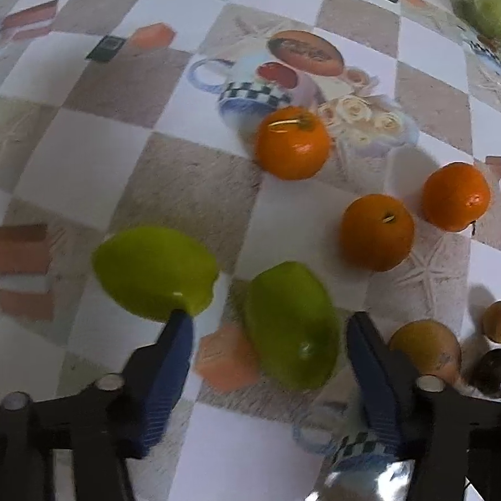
straight-line distance the lime at pixel (293, 325) to the green mango at pixel (154, 270) (inches): 2.2
true width of the lime at pixel (293, 325) (inches): 1.4
